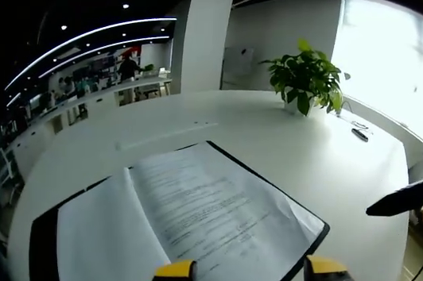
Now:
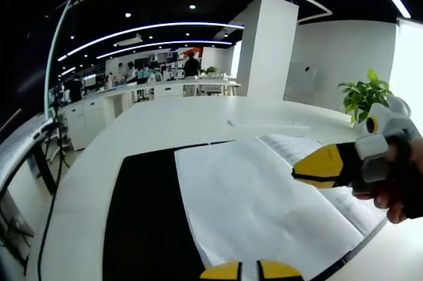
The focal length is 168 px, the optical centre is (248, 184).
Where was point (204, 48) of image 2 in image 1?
[142, 46]
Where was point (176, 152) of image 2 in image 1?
[59, 211]
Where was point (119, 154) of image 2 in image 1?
[31, 217]
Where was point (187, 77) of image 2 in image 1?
[124, 80]
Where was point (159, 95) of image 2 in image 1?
[92, 109]
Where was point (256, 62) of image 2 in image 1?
[188, 53]
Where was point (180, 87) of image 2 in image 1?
[111, 96]
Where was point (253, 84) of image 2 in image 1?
[186, 77]
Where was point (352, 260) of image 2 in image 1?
out of view
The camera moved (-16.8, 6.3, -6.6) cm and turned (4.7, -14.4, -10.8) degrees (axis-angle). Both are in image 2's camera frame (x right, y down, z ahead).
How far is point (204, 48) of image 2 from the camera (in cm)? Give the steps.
Match in image 1: (142, 46)
Lens distortion: too large to triangulate
Depth by eye ≈ 495.4 cm
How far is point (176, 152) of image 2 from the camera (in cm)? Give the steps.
Match in image 1: (59, 211)
Lens distortion: too large to triangulate
Depth by eye ≈ 30.0 cm
